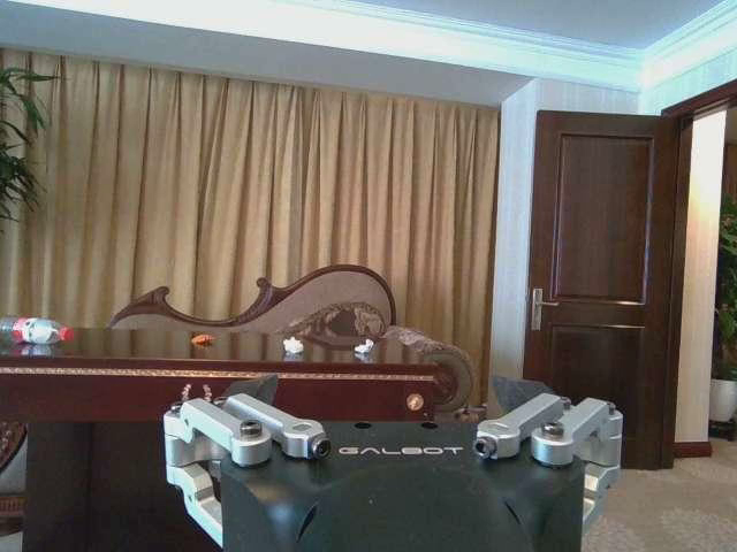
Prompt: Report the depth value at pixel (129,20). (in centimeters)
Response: Around 228 centimeters.

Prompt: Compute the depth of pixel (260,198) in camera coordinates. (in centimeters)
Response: 315 centimeters or so.

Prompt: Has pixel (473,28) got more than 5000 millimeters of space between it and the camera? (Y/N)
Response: N.

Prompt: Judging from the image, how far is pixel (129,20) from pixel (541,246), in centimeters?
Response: Just about 249 centimeters.

